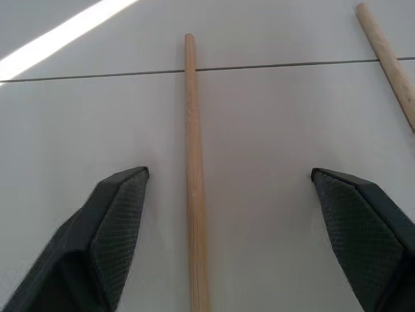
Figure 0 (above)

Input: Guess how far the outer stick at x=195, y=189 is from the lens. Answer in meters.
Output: 0.096
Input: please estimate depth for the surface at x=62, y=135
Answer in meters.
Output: 0.114
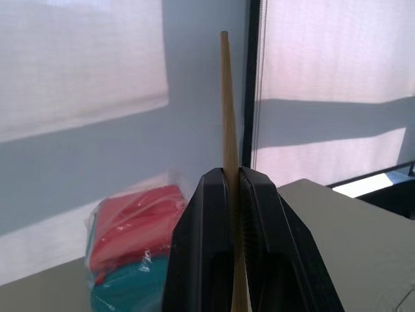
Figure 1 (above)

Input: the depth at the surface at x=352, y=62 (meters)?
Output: 1.025
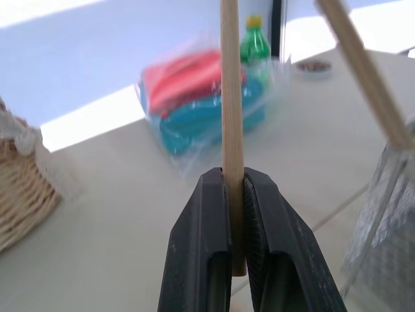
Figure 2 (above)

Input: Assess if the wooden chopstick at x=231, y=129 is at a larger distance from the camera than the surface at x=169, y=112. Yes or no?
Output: no
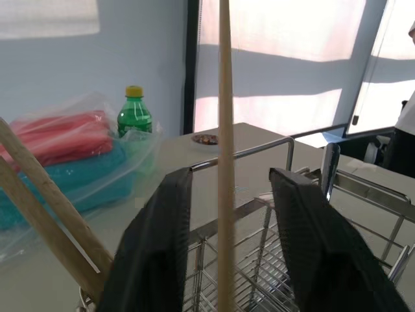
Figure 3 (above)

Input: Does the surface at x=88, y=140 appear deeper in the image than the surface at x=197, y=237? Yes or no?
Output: yes
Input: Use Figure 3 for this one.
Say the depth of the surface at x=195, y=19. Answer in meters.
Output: 0.822
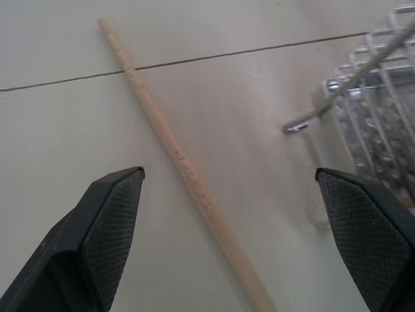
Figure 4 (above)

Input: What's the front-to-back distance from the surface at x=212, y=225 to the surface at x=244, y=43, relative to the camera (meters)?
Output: 0.042
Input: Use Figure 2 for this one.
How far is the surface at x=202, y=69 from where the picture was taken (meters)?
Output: 0.424
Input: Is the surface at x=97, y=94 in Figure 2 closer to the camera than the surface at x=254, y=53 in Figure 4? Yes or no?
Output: no
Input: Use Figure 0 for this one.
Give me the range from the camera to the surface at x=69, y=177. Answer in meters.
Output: 0.105
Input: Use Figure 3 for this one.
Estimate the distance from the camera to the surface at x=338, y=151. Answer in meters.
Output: 0.209
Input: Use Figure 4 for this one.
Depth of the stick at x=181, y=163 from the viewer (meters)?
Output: 0.129
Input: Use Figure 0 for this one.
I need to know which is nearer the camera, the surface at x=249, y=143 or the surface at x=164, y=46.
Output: surface at x=249, y=143
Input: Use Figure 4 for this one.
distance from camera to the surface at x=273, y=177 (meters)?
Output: 0.136
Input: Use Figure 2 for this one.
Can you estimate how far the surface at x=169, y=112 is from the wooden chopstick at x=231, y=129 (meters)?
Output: 0.308
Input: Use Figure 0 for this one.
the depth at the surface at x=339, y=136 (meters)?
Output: 0.113
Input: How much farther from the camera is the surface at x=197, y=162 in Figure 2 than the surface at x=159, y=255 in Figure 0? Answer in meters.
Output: 0.289
